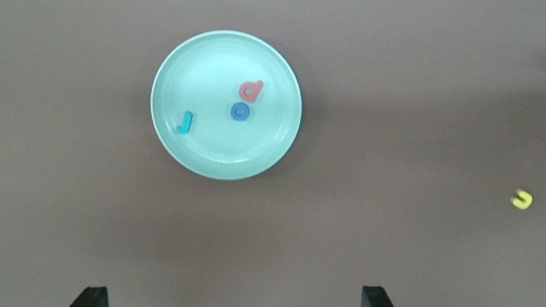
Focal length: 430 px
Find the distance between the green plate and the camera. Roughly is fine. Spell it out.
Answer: Five hundred eighty-six millimetres.
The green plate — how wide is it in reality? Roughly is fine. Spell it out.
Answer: One hundred ninety-five millimetres.
